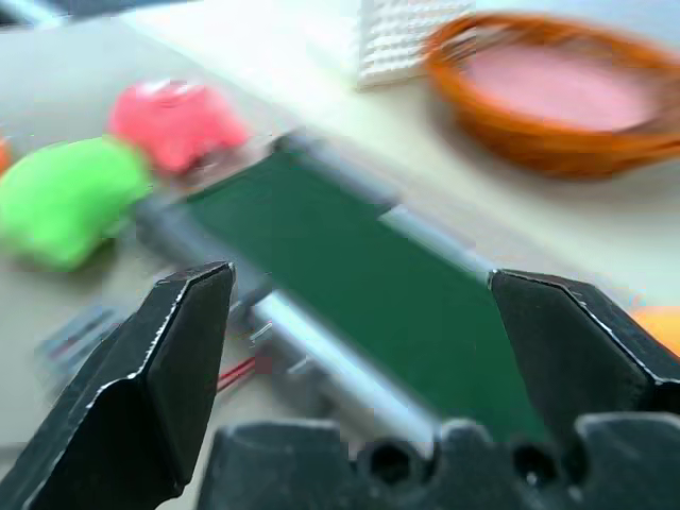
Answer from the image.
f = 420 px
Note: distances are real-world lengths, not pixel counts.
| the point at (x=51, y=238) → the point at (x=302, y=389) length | 16.8 centimeters |
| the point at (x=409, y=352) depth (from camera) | 17.0 centimeters |
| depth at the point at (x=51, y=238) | 23.4 centimeters |
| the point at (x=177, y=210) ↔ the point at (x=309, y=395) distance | 11.2 centimeters |
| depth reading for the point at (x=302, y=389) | 18.3 centimeters |
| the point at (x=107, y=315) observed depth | 20.7 centimeters |
